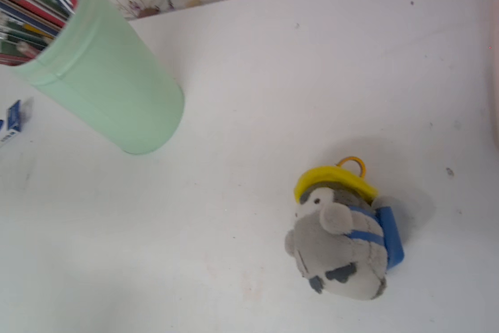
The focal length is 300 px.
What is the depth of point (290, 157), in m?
0.282
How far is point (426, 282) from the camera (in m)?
0.210
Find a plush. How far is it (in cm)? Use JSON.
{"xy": [343, 243], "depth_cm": 18.5}
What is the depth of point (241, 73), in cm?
33.9
